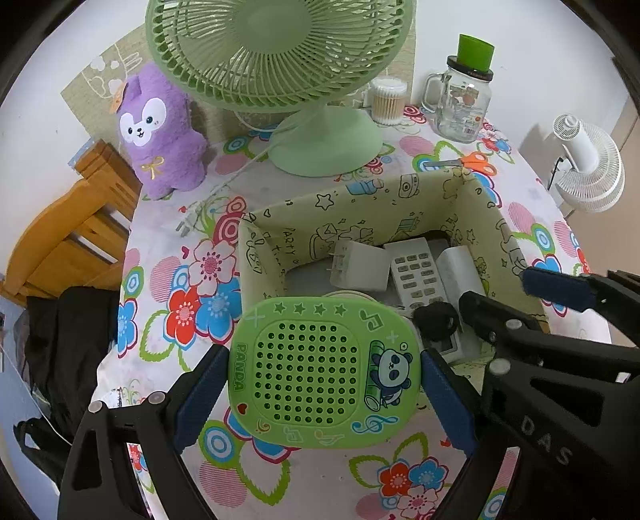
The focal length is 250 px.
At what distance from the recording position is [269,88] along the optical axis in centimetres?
15.7

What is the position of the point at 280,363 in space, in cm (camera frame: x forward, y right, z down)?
(10.6, -1.9, 3.8)

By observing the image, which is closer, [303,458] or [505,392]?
[505,392]

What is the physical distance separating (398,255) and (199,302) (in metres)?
0.220

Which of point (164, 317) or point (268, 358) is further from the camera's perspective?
point (164, 317)

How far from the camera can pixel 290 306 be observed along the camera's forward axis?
115 mm

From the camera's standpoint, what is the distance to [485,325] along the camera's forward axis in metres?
0.092

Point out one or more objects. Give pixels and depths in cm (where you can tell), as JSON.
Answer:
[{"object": "green panda speaker", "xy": [324, 370], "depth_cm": 10.5}, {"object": "yellow patterned box", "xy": [360, 200], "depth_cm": 17.5}, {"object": "wooden chair", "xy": [68, 240]}]

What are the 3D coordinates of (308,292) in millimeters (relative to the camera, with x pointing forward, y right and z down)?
(236, -14, 13)

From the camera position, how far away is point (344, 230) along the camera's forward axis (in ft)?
0.663

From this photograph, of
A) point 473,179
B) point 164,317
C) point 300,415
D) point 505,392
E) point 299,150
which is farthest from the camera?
point 299,150

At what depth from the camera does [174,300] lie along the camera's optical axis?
0.262m

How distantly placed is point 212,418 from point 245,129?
1.458 ft

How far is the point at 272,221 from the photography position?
0.577ft

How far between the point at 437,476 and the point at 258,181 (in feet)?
1.359

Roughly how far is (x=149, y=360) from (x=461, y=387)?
31.5 centimetres

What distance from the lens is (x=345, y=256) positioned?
0.199 m

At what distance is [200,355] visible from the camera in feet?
0.765
